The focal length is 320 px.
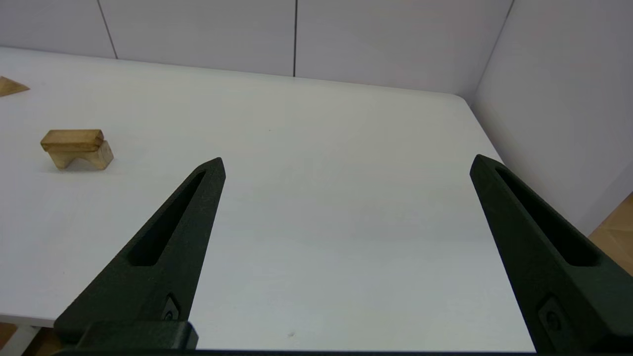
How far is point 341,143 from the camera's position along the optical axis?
0.485 meters

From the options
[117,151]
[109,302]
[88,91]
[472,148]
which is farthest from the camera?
[88,91]

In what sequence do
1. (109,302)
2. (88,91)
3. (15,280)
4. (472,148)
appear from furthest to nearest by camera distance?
(88,91) → (472,148) → (15,280) → (109,302)

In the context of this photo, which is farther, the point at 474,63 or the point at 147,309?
the point at 474,63

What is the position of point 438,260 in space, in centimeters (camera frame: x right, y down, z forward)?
(12.3, 8.1, 32.5)

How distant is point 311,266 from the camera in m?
0.309

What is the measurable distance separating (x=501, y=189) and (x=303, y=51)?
58.7cm

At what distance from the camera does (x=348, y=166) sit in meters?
0.439

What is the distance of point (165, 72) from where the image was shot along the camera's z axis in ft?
2.112

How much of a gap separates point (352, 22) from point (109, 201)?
0.488 meters

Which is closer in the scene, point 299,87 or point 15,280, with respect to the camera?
point 15,280

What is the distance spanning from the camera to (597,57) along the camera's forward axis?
1.201 ft

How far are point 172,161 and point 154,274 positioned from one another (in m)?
0.386

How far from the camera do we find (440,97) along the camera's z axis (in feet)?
2.117

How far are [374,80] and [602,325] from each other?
0.638 m

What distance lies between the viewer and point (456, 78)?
0.635 meters

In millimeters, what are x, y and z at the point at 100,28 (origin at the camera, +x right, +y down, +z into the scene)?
(-434, -302, 630)

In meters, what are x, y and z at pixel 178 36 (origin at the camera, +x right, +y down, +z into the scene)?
(-0.276, -0.285, 0.626)

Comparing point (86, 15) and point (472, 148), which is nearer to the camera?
point (472, 148)

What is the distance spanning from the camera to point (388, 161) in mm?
457

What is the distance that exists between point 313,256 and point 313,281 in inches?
1.15

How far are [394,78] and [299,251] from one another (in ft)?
1.519

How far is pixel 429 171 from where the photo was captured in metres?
0.447
